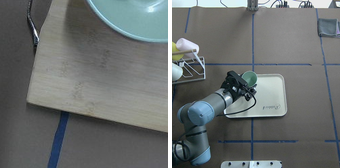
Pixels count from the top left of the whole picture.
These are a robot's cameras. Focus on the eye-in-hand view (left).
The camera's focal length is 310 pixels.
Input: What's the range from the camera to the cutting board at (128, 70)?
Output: 0.335 meters
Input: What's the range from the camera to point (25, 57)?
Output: 0.333 meters
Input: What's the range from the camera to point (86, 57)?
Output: 0.330 meters
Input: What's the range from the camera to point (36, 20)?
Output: 0.331 meters
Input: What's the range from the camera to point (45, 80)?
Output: 0.329 meters
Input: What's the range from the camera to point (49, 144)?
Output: 0.341 meters
